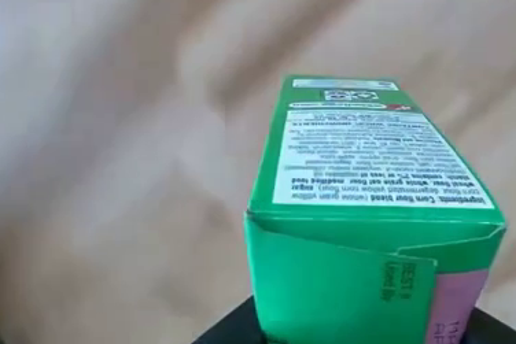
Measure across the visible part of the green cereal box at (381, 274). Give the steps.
True size ≈ 3.7 cm
Edge pixels: (251, 274), (486, 274)
Size in the image = 486 − 251 = 235 px
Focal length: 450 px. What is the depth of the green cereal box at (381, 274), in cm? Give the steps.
Depth = focal length × true size / size in the image = 450 × 3.7 / 235 = 7.1 cm
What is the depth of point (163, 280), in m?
0.281
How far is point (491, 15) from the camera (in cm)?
24.5
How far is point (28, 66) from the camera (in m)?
0.235
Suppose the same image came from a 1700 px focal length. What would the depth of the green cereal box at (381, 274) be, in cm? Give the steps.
Depth = focal length × true size / size in the image = 1700 × 3.7 / 235 = 26.8 cm
